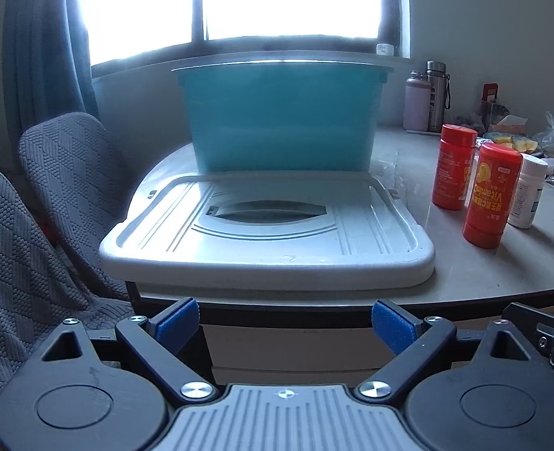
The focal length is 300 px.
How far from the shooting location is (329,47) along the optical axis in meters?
0.971

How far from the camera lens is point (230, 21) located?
3.136 ft

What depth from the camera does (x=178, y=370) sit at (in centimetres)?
6.8

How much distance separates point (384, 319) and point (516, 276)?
8.67 inches

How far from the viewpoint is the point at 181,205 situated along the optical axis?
352 millimetres

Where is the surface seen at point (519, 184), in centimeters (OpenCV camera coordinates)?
(31.1, -5.5, 29.9)

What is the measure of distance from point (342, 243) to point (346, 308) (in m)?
0.069

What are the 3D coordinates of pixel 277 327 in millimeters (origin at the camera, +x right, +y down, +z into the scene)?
(0, 81, 234)

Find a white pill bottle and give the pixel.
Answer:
[529,192]

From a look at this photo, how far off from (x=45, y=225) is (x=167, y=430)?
0.806 meters

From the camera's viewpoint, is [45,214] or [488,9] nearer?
[45,214]

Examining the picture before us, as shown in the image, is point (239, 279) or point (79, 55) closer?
point (239, 279)

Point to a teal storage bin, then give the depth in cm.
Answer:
(279, 115), 40.5 cm

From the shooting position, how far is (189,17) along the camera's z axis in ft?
3.061

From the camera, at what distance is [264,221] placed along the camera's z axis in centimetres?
31.7

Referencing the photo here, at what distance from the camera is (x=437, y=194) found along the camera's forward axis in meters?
0.372

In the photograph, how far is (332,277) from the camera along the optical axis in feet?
0.768

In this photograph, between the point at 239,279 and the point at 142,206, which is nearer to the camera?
the point at 239,279

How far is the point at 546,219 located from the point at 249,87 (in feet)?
1.598
